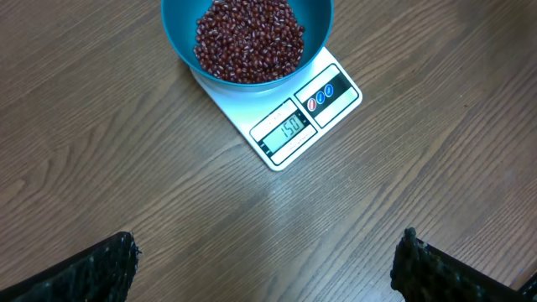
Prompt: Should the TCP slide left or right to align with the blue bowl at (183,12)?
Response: left

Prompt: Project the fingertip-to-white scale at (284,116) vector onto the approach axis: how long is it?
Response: 25.0 cm

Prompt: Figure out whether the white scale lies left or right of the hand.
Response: right

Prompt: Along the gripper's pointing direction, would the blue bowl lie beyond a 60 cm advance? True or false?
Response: false

